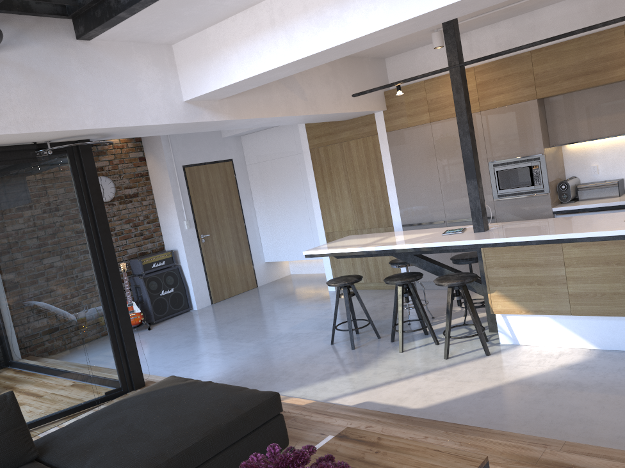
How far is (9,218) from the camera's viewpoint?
417 centimetres

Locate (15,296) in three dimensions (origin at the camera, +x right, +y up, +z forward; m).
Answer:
(-2.20, -0.47, 4.18)

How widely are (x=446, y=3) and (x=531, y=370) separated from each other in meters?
2.59

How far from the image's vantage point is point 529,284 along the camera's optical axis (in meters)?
4.38

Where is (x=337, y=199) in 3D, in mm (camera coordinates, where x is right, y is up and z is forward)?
(338, 457, 7592)

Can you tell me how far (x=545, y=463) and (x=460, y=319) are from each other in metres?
3.04

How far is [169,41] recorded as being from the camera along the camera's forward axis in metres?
4.38

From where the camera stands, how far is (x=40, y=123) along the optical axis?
3670mm

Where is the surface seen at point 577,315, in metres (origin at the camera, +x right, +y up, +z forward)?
(1.95, -0.60, 4.19)

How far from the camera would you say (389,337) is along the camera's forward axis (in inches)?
214

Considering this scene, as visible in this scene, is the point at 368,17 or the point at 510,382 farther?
the point at 510,382

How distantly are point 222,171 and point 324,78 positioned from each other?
3.38 m

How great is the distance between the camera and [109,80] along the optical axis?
13.3 ft

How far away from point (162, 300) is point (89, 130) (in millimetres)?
4421

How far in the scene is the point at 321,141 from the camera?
757 cm

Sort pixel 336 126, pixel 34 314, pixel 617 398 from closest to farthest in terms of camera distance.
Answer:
pixel 617 398, pixel 34 314, pixel 336 126

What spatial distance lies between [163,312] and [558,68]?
5.83m

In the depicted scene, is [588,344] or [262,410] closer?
[262,410]

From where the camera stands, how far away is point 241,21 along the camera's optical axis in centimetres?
400

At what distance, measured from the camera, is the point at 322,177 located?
7680 mm

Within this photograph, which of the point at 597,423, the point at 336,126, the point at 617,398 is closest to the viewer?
the point at 597,423

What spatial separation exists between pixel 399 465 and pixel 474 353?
8.85 ft

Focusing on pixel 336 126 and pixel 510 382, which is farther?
pixel 336 126
